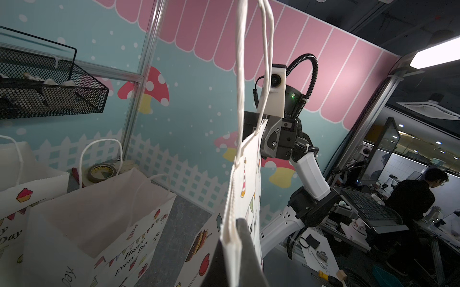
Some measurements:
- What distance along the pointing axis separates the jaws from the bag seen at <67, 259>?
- Approximately 8.0 cm.
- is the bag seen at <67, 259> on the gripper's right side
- No.
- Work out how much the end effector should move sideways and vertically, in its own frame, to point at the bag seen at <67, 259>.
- 25.4 cm to the left, 17.9 cm down.
